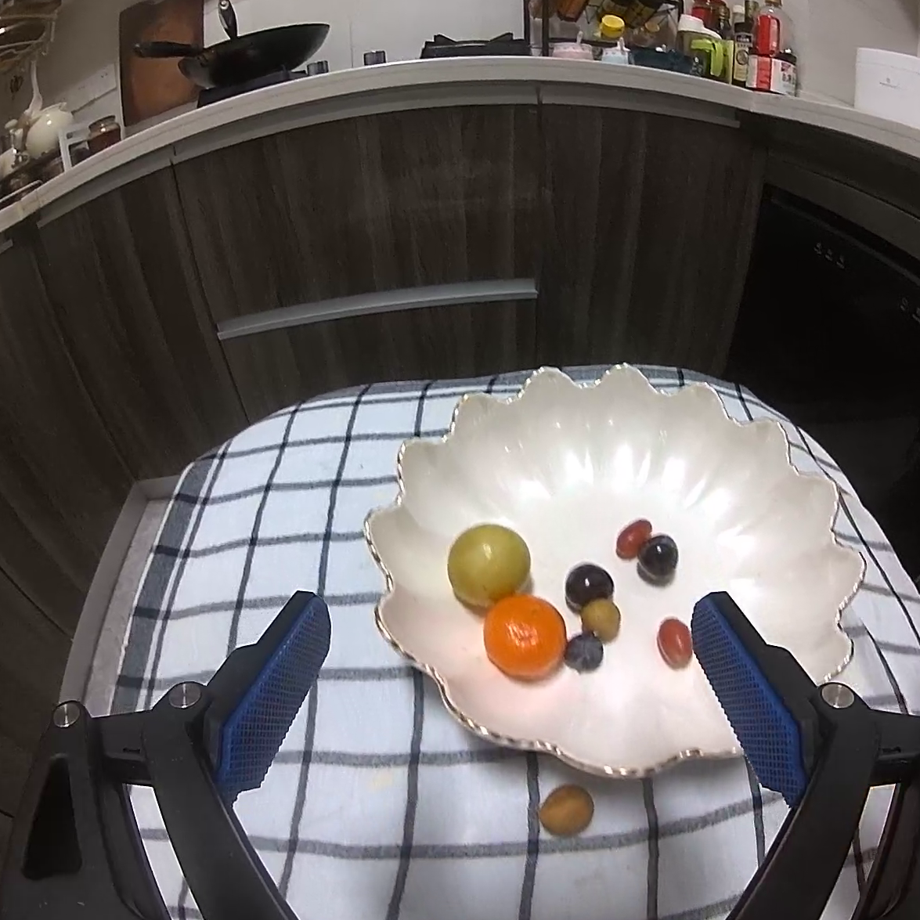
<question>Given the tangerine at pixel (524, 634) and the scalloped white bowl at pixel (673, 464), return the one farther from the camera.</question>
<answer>The scalloped white bowl</answer>
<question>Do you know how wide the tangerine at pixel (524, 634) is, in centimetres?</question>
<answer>4.3 cm</answer>
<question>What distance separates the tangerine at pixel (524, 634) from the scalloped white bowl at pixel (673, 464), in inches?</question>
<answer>7.2 in</answer>
